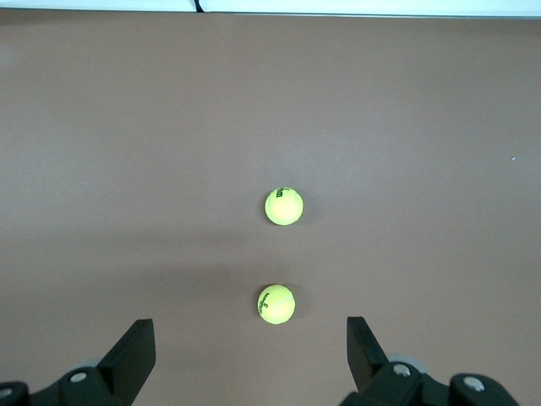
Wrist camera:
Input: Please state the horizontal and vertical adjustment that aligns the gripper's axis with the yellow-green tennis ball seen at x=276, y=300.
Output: Move 2.2 cm to the right and 15.4 cm down.
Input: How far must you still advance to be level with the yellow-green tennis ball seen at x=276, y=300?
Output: Estimated 39.0 cm.
